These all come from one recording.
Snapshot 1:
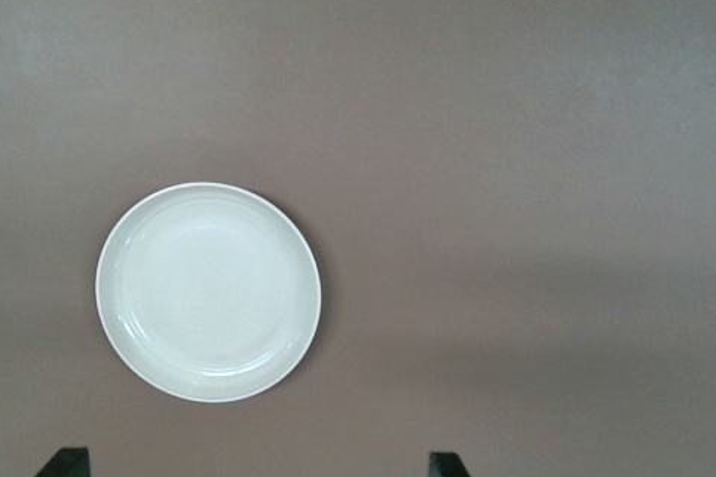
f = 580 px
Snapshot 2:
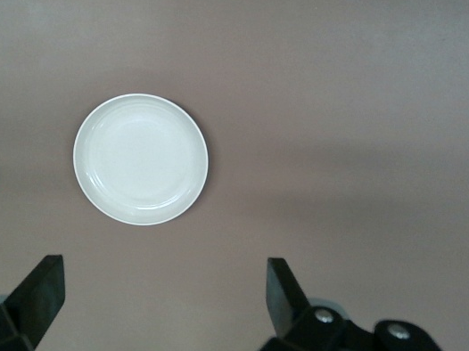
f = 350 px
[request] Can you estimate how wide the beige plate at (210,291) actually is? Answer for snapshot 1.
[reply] Something like 20.0 cm.
